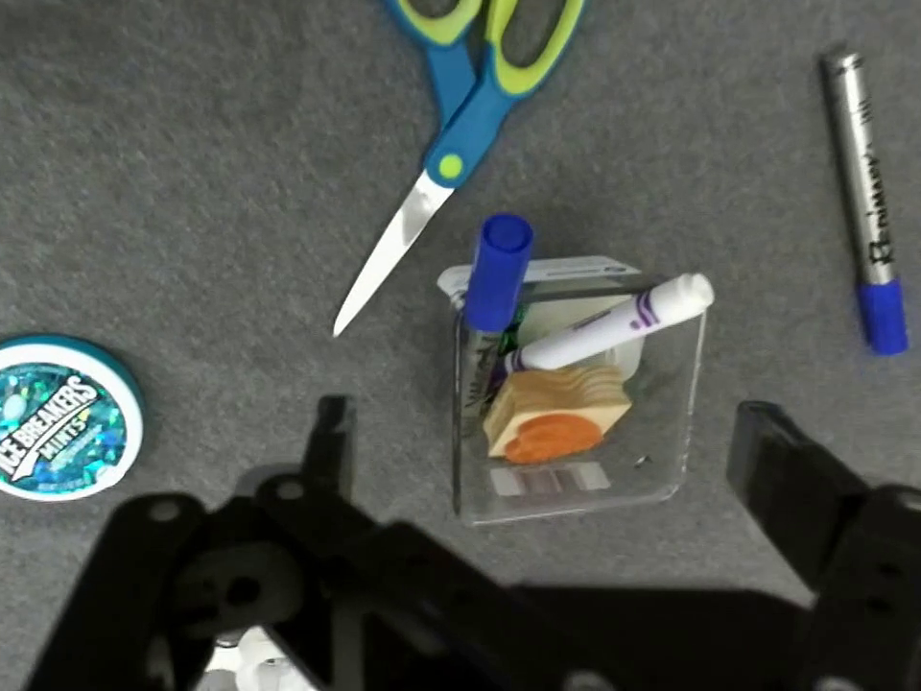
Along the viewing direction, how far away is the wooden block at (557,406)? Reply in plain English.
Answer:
Around 11.2 inches.
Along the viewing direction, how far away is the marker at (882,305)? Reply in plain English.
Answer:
Around 14.6 inches.
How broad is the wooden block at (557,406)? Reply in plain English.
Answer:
Something like 2.4 inches.
